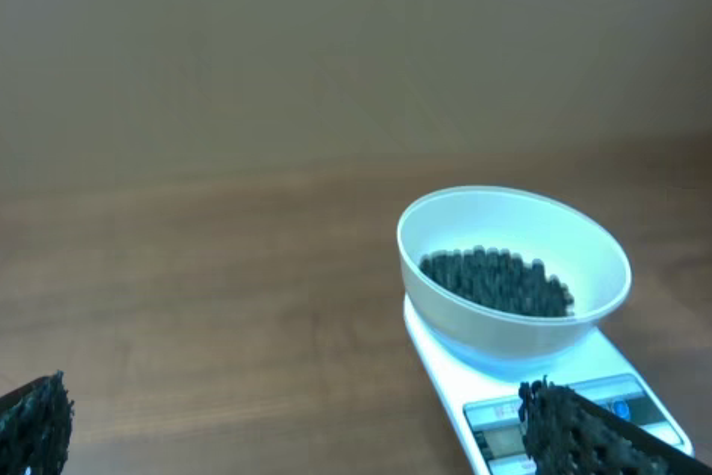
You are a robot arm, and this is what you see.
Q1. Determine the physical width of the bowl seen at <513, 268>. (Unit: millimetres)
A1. 161 millimetres

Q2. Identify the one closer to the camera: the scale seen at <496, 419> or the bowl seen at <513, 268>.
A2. the scale

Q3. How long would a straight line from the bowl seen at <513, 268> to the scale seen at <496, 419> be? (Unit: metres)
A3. 0.138 metres

